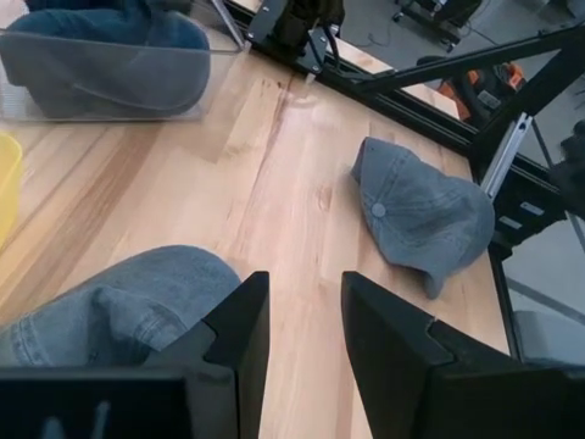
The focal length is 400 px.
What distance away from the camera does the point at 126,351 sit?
9.37 inches

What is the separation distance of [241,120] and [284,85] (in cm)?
12.8

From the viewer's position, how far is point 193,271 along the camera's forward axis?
0.30m

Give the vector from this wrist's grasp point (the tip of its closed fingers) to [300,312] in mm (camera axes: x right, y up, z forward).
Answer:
(3, -68, 264)

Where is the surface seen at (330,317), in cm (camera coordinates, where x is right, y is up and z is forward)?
(3.7, -9.6, 38.5)

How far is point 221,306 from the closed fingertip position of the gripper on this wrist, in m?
0.03

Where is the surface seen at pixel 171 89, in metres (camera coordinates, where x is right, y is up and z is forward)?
(-0.126, 0.134, 0.402)

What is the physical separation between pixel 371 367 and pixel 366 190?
0.39m

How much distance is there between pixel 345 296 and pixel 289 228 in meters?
0.33

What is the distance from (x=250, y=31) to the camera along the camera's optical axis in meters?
0.59

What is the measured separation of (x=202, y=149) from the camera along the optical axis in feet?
1.45

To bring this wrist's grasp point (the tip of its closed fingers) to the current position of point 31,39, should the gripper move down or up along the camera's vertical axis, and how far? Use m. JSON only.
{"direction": "up", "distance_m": 0.161}

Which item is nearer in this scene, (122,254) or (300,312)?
(122,254)

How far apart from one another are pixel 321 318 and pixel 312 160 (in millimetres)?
220

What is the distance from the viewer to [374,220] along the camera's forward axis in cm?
46.2

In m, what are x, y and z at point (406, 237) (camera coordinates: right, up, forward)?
(0.130, -0.021, 0.460)

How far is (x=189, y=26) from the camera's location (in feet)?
1.26

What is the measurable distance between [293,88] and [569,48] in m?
0.39

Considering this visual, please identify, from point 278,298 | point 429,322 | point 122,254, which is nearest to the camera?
point 429,322

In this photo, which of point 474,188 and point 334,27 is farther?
point 334,27

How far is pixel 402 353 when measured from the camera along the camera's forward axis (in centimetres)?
6.8

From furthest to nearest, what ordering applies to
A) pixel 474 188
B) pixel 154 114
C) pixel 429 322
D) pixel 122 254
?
1. pixel 474 188
2. pixel 154 114
3. pixel 122 254
4. pixel 429 322

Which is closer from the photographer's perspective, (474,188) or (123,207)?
(123,207)

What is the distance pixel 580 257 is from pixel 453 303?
231.0cm

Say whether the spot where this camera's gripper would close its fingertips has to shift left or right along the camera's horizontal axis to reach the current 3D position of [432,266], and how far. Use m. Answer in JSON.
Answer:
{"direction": "right", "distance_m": 0.143}

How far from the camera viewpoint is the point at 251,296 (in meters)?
0.09

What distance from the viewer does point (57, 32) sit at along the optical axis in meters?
0.31
